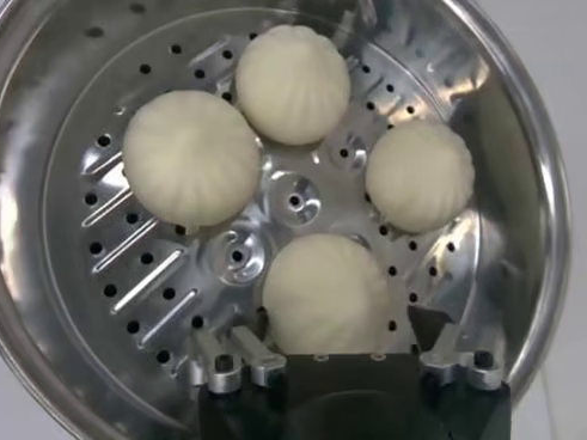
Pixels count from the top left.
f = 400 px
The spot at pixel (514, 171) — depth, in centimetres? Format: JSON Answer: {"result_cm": 24.3}
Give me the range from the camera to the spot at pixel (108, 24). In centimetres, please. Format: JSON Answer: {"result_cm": 22.7}
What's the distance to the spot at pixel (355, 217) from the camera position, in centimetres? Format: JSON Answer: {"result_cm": 27.2}
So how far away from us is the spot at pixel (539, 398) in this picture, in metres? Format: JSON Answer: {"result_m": 0.425}
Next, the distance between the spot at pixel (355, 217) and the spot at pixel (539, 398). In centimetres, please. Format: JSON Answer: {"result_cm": 34.8}
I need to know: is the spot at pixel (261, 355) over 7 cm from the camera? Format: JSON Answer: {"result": true}
